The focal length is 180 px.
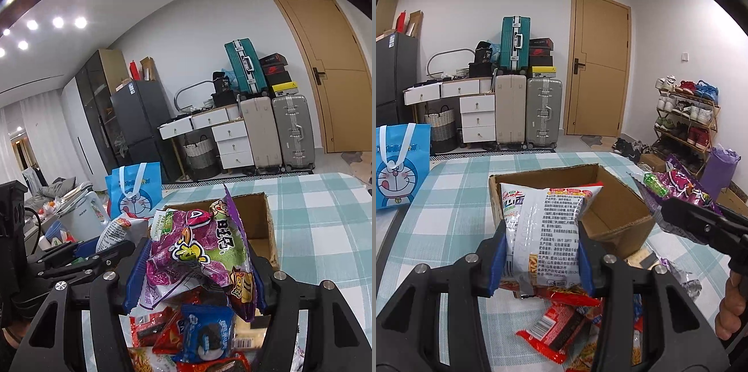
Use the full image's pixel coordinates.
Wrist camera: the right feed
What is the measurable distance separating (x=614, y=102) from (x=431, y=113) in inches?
103.67

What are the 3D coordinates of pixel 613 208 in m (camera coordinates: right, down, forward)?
(0.104, 0.044, 0.345)

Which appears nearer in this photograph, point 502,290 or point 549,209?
point 549,209

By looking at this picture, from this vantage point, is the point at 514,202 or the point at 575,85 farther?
the point at 575,85

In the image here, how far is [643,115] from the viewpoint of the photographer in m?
2.39

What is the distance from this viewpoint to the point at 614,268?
0.07 meters

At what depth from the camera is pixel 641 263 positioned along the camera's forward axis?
0.26 metres

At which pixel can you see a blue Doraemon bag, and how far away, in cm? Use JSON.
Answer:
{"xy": [392, 169], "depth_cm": 36.3}

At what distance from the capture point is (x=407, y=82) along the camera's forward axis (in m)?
1.23

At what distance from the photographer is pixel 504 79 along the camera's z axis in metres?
1.44

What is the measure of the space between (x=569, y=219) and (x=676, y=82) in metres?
2.49

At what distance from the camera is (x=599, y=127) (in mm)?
2740

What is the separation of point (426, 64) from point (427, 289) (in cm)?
266.0

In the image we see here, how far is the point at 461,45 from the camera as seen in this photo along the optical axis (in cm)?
142.9

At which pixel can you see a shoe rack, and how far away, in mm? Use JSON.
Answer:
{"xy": [686, 120], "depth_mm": 1482}

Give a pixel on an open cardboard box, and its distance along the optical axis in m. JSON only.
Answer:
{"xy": [621, 217], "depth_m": 0.325}

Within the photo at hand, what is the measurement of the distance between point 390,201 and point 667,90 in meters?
2.39

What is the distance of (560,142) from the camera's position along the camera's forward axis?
224.1 cm

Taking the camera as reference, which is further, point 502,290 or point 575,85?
point 575,85

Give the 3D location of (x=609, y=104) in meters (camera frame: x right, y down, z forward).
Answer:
(0.810, -1.311, 2.585)
